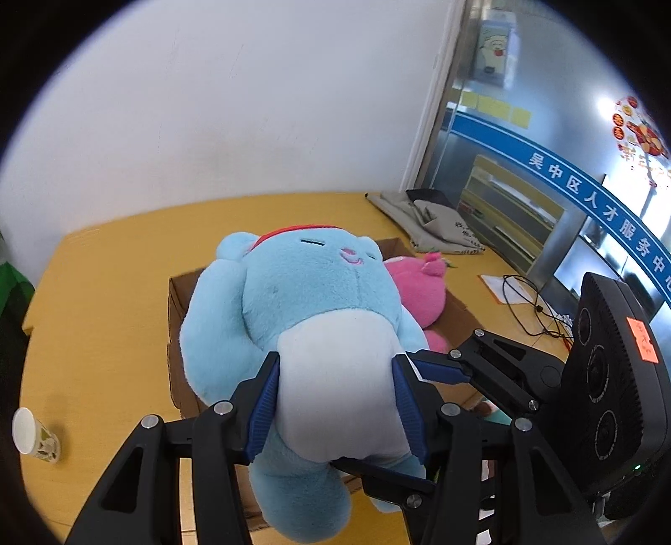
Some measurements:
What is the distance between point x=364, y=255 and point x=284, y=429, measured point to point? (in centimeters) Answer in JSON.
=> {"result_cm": 10.4}
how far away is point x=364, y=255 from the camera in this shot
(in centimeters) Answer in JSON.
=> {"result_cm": 15.1}
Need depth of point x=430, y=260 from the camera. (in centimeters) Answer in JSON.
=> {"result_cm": 37.4}
